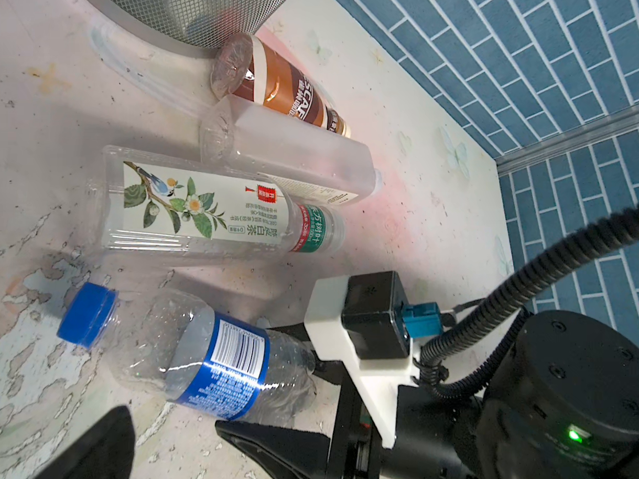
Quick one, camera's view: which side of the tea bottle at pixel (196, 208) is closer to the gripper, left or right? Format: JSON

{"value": "right"}

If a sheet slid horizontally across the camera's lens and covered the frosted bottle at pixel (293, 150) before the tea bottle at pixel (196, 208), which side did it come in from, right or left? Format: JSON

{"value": "right"}

